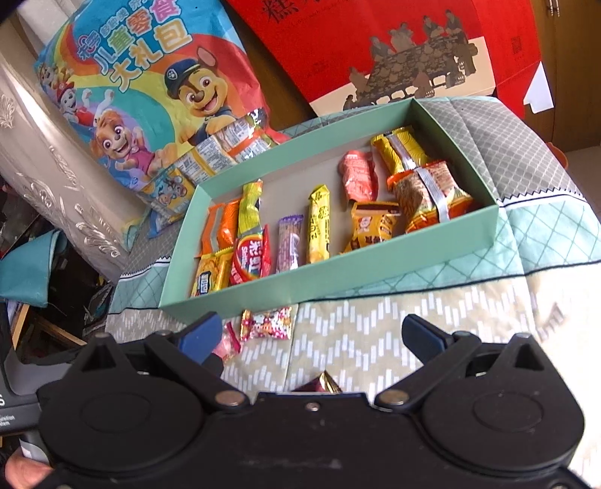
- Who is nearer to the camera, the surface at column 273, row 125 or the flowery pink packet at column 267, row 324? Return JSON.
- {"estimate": "flowery pink packet at column 267, row 324"}
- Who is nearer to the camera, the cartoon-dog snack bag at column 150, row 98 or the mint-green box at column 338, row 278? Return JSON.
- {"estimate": "mint-green box"}
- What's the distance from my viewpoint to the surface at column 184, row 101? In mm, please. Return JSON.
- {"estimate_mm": 403}
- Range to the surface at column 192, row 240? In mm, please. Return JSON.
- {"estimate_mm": 403}
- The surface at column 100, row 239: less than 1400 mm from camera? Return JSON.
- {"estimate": true}
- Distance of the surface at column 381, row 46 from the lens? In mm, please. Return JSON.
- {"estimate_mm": 360}
